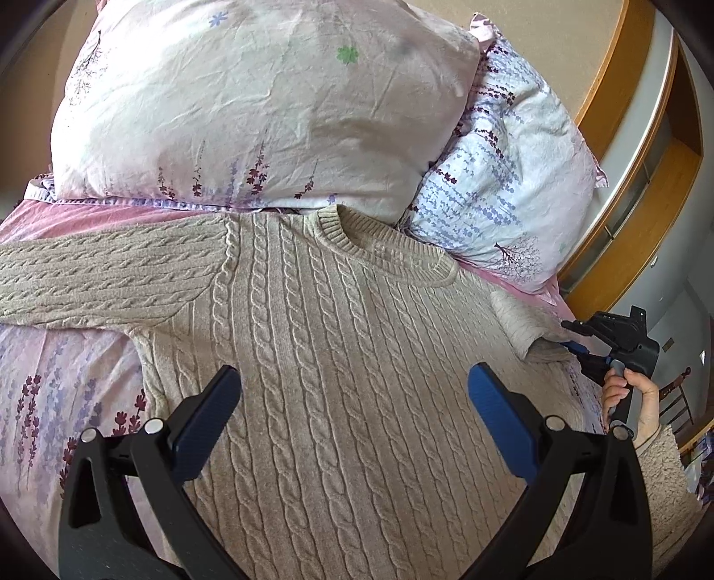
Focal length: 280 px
* **depth at the spot at pixel 270,153:** 23.6 centimeters
* **depth reading for the spot at pixel 561,257:** 43.1 centimeters
* **point-to-point distance the spot at pixel 441,370–the spot at pixel 229,272:** 21.4 centimeters
* **distance between the spot at pixel 576,294 and the spot at pixel 183,257:** 200.8 centimeters
* **sensor-to-spot at pixel 183,257 distance:** 21.3 centimeters
* **the spot at pixel 229,272 vs the spot at pixel 576,294 farther:** the spot at pixel 576,294
* **estimated depth of the spot at pixel 441,370:** 24.4 centimeters
